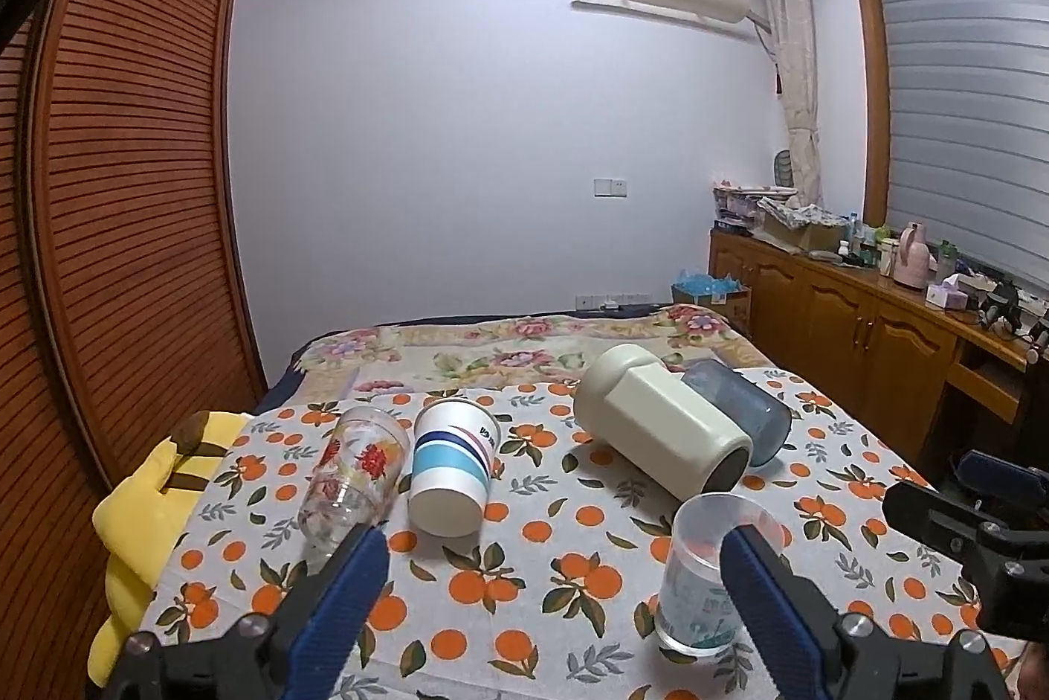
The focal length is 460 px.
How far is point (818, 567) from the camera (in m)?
0.273
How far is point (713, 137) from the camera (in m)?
2.036
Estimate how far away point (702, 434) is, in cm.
30.6
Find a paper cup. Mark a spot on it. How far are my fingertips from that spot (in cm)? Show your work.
Where the fingertips would meet: at (555, 523), depth: about 13.1 cm
Paper cup: at (458, 435), depth: about 31.4 cm
Forward = object depth - fingertip depth = 31.4 - 13.1 = 18.3 cm
Right of the fingertips: about -6.8 cm
Down from the fingertips: about -1.3 cm
Straight-line distance = sqrt(forward^2 + right^2 + down^2) = sqrt(18.3^2 + (-6.8)^2 + (-1.3)^2) = 19.6 cm
